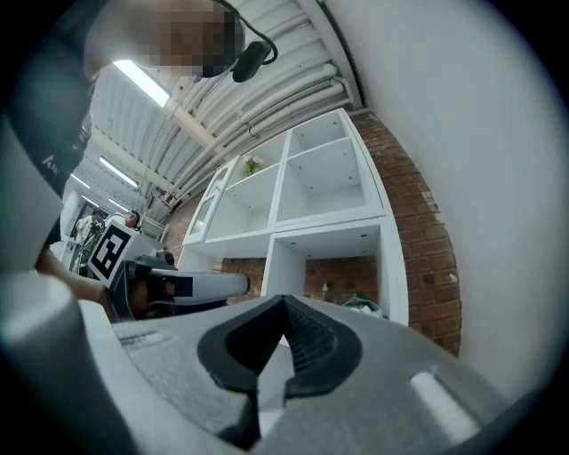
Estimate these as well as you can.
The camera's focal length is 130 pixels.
the spot at (403, 296) depth (from camera) (centimetres) = 16.7
the spot at (284, 257) compared to the spot at (173, 235), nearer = spot at (284, 257)
nearer to lens (the spot at (285, 230) / the spot at (227, 228)) = spot at (285, 230)
depth difference (the spot at (316, 183) farther than the spot at (353, 157)) (centimetres) = 15.8
spatial distance the spot at (173, 235) to the spot at (285, 230) (centimetres) = 298.2
the spot at (316, 183) → the spot at (284, 257) length (centimetres) = 41.2
